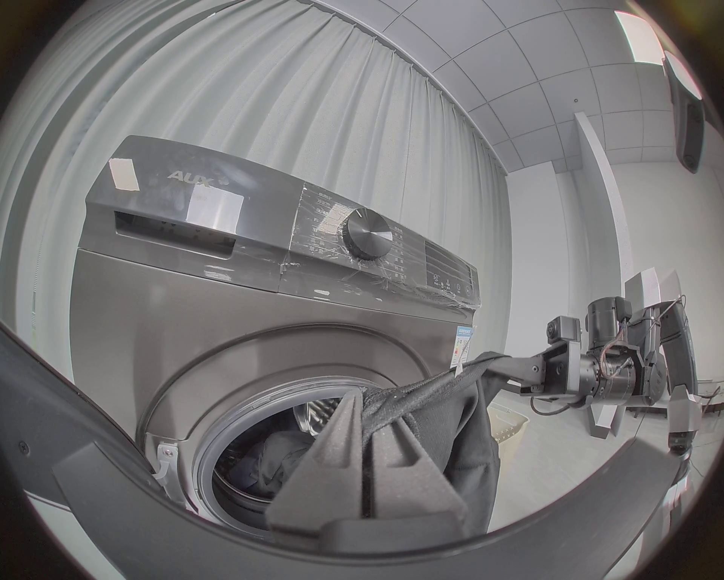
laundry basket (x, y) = (506, 422)
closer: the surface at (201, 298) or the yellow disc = not found
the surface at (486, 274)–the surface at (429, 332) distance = 1735 millimeters
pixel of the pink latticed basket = not in view
